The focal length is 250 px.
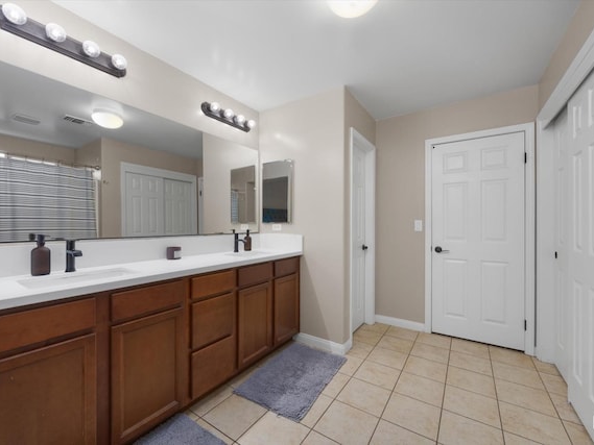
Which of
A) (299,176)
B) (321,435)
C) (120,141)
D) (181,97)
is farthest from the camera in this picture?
(299,176)

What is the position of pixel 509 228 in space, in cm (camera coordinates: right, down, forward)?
(198, 6, 233)

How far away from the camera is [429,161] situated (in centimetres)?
269

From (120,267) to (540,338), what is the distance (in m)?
3.33

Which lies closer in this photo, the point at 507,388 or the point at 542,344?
the point at 507,388

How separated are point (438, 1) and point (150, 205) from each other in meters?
2.24

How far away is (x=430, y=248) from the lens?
2695mm

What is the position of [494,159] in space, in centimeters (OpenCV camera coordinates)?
(188, -60, 240)

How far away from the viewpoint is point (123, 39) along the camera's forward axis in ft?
5.60

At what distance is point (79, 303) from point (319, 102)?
228cm

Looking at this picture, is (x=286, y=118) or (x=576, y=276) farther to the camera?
(x=286, y=118)

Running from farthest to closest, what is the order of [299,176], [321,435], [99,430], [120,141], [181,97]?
[299,176], [181,97], [120,141], [321,435], [99,430]

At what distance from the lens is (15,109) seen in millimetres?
1360

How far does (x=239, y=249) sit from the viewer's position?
8.32ft

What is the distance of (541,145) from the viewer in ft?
7.02

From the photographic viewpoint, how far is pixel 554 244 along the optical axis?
2.07 m

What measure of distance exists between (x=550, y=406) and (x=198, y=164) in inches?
121

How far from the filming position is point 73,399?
1.09 m

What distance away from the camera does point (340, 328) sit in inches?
89.8

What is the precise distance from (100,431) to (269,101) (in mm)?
2677

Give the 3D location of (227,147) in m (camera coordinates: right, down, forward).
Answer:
(-0.67, -0.73, 2.44)

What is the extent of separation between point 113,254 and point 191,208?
0.67 meters

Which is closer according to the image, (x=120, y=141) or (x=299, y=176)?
(x=120, y=141)
